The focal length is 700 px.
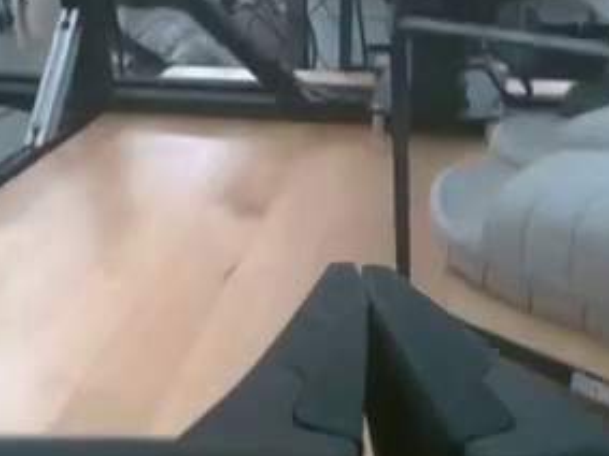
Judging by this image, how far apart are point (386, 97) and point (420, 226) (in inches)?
8.87

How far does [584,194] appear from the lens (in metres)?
0.32

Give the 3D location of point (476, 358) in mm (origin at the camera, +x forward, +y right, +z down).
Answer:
(76, 18, 14)

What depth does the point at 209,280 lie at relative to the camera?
44.4cm

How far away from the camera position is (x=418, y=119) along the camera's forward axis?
2.193ft

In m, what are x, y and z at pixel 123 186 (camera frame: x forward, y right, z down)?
(0.576, -0.150, -0.035)

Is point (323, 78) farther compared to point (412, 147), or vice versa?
point (323, 78)

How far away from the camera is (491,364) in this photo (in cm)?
7.4

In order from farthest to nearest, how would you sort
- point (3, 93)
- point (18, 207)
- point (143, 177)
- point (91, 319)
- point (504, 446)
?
point (3, 93) > point (143, 177) > point (18, 207) > point (91, 319) > point (504, 446)

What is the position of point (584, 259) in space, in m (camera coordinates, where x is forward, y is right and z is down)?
(0.301, 0.119, 0.013)

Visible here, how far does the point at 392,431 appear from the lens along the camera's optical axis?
8.6 cm

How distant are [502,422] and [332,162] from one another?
1.824 ft

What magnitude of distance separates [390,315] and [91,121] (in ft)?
2.27

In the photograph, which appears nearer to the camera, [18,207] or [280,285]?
[280,285]

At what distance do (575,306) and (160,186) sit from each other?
0.36 metres

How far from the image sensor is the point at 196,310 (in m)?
0.41

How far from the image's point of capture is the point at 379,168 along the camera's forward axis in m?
0.60

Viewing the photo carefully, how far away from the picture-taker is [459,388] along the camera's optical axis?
0.07 m

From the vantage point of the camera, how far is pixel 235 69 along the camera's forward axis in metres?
0.80

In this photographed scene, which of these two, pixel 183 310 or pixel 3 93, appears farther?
pixel 3 93

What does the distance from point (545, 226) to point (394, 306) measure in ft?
0.80

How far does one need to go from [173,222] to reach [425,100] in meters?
0.28

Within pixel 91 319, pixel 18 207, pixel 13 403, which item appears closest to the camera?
pixel 13 403
